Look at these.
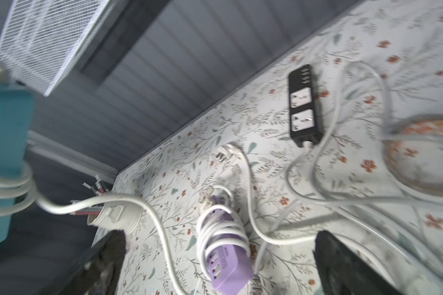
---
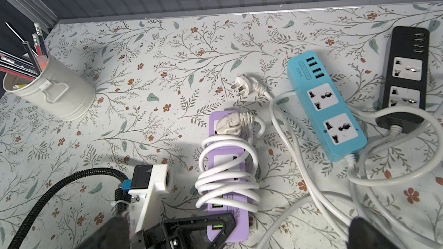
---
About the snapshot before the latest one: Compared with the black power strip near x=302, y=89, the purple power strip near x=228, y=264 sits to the left in the photo.
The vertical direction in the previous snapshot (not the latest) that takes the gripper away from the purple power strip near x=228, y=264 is up.
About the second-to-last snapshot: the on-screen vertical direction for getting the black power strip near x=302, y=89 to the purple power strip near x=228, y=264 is down
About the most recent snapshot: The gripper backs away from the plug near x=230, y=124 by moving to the right.
